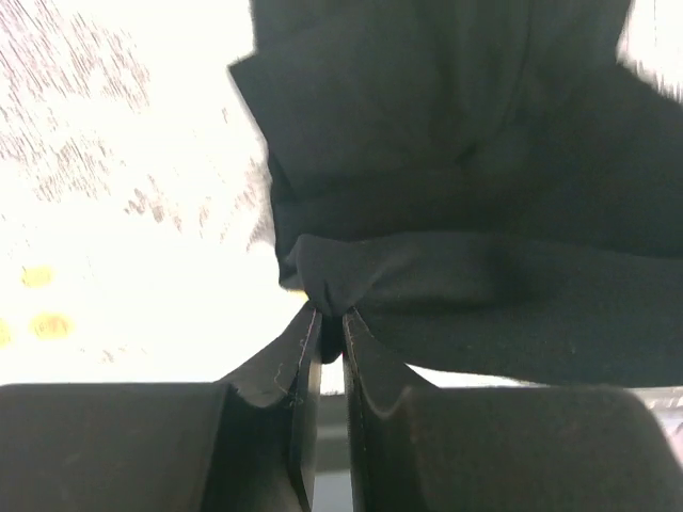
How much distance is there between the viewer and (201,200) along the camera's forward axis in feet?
0.831

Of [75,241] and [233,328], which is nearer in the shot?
[75,241]

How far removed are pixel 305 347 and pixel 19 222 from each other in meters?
0.216

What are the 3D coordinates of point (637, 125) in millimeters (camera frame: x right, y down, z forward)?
(198, -87, 268)

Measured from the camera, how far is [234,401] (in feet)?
0.132

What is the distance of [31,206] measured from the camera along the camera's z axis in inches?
8.99

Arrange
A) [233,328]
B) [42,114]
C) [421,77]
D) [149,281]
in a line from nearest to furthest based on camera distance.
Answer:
[42,114]
[421,77]
[149,281]
[233,328]

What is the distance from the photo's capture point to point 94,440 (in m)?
0.031

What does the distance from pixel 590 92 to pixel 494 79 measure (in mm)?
75

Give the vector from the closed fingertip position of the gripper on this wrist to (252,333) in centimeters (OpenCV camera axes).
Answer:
(-6.0, 3.8, 17.0)

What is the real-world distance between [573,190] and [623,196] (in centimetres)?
2.7

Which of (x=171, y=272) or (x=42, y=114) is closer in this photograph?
(x=42, y=114)

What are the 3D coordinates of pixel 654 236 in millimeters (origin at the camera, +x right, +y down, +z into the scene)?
(182, -13, 234)

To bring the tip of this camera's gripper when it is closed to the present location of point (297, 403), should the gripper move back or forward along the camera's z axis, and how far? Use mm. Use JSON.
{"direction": "back", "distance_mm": 70}

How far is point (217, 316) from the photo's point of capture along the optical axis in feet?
0.989

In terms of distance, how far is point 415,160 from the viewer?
0.268 meters

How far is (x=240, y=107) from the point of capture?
23.2cm

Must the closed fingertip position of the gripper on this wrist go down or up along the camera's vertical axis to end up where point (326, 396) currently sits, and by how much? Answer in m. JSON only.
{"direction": "down", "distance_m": 0.106}

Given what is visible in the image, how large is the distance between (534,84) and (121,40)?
0.241 m

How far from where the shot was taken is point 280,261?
11.41 inches

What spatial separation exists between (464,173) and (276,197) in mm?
123

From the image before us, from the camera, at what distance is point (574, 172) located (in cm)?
26.8

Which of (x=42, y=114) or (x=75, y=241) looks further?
(x=75, y=241)

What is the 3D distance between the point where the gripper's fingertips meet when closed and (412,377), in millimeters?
69

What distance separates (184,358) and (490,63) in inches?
11.38

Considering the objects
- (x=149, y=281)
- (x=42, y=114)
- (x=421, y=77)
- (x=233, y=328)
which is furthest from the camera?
(x=233, y=328)

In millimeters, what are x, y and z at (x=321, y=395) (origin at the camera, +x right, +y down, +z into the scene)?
(-10, 122, 378)
